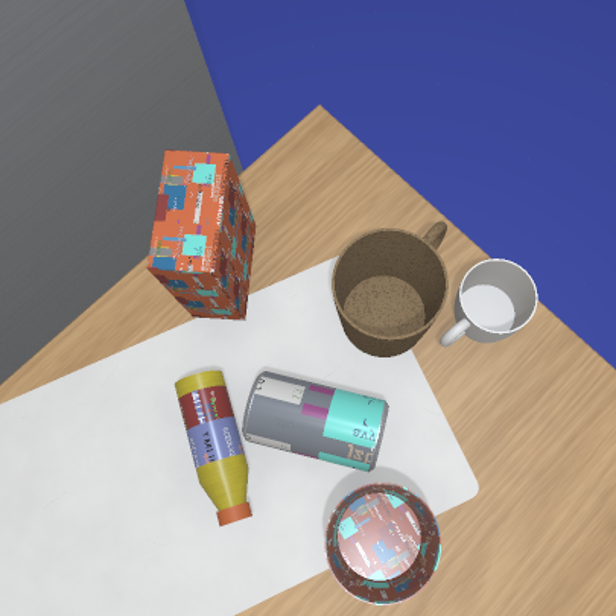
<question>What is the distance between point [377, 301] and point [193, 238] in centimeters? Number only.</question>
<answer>21.0</answer>
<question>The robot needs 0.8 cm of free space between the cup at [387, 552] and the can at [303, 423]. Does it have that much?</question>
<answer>Yep.</answer>
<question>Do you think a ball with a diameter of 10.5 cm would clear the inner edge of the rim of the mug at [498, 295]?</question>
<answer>Nope.</answer>
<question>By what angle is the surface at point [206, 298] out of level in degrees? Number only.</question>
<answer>90</answer>
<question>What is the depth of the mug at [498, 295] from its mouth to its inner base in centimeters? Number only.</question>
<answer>6.0</answer>
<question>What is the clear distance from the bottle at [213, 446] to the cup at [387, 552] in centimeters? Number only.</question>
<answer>7.3</answer>
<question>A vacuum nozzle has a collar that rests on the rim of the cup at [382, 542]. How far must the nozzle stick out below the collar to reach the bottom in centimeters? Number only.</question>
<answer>6.7</answer>
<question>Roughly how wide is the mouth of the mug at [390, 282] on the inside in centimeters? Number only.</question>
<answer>9.3</answer>
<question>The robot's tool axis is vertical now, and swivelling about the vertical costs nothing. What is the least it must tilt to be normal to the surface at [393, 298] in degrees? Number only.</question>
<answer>0</answer>
